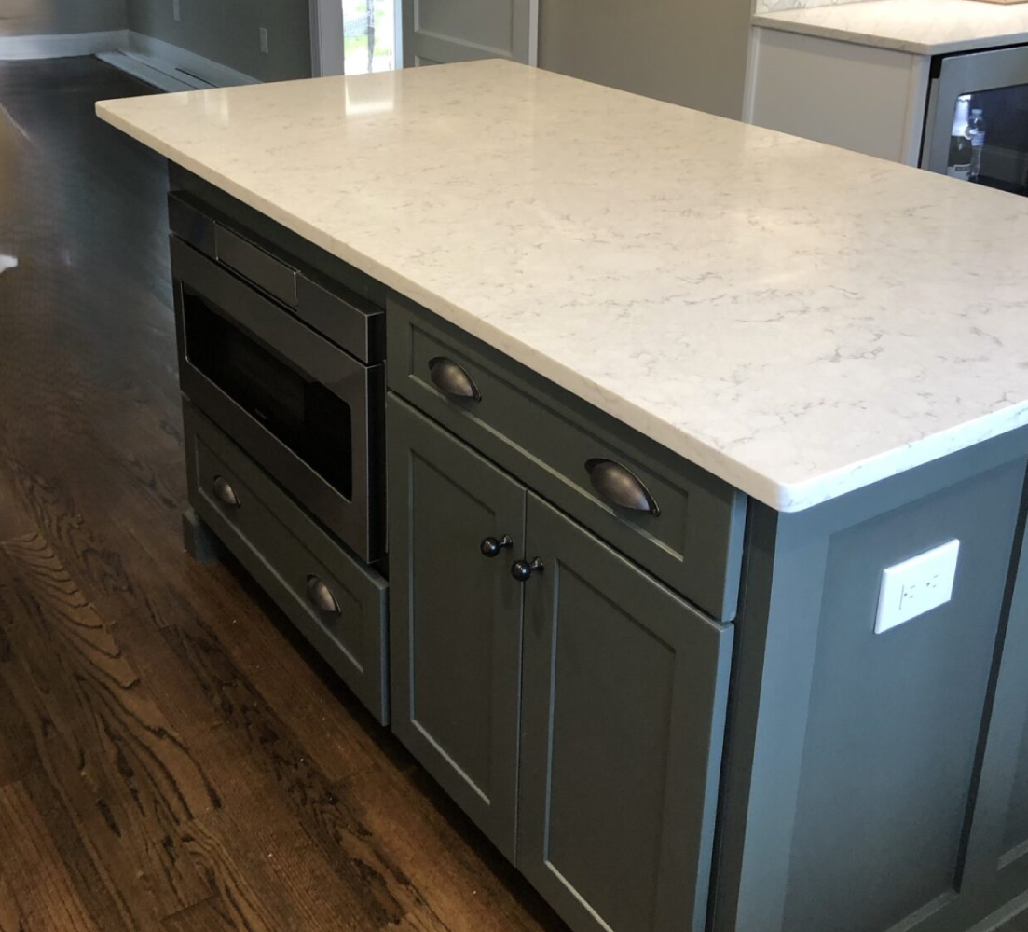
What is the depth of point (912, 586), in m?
1.32
